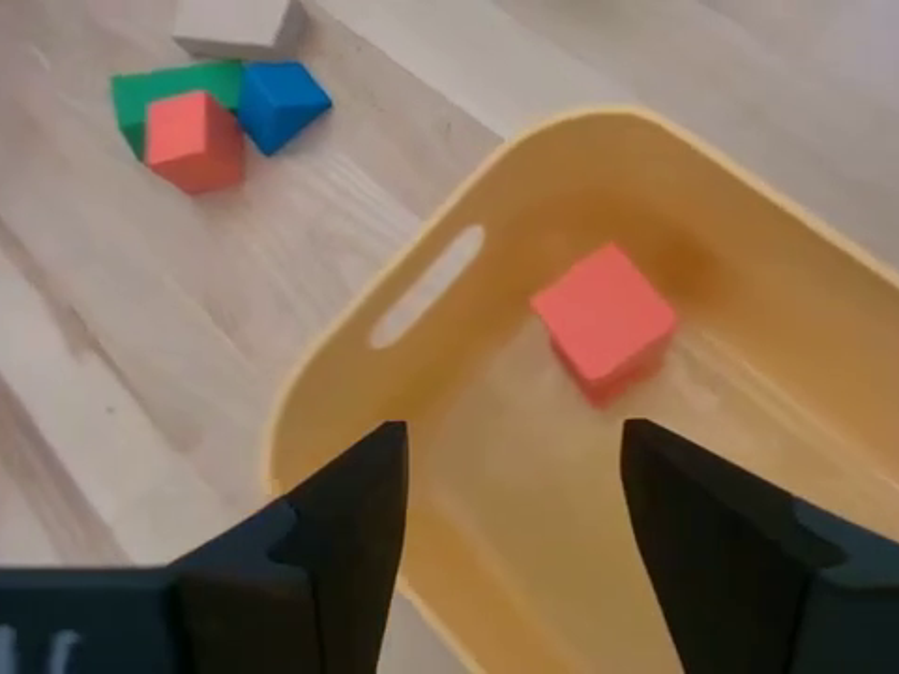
1. Sideways adjustment for the yellow bin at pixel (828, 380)? Tell me briefly.
Estimate: 10.2 cm right.
2. How far apart are the jaw tips and the red block at pixel (604, 309)? Tell me briefly.
My estimate: 7.6 cm.
3. Determine whether the blue block at pixel (283, 96) is positioned to the right of the gripper in the frame. Return a boolean.
false
